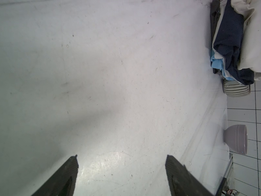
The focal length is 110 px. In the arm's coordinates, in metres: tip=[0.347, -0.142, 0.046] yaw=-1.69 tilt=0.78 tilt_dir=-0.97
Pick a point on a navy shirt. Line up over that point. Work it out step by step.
Navy shirt: at (231, 37)
Going straight down, the gripper lands at: (97, 147)
Offset right in the image ~ 0.385 m
Offset up in the image ~ 0.218 m
Image right, in the arm's axes = (cos(yaw), sin(yaw)) = (cos(-1.69), sin(-1.69)) = (-0.119, -0.993)
Image up, in the arm's axes = (-sin(yaw), cos(yaw)) = (0.993, -0.119)
Move = offset right * image right + offset up * image up = 0.385 * (-0.119, -0.993) + 0.218 * (0.993, -0.119) = (0.171, -0.408) m
Goal = tip + move = (0.347, -0.142) + (0.171, -0.408) = (0.518, -0.550) m
Distance to move = sqrt(0.171**2 + (-0.408)**2) = 0.442 m
Lined up already (within 0.02 m)? 0.442 >= 0.02, so no
